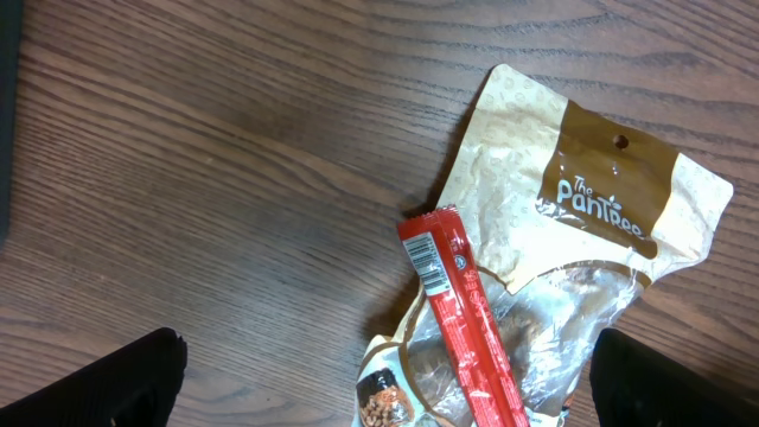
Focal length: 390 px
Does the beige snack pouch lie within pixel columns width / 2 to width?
yes
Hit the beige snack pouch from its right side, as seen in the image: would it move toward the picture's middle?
yes
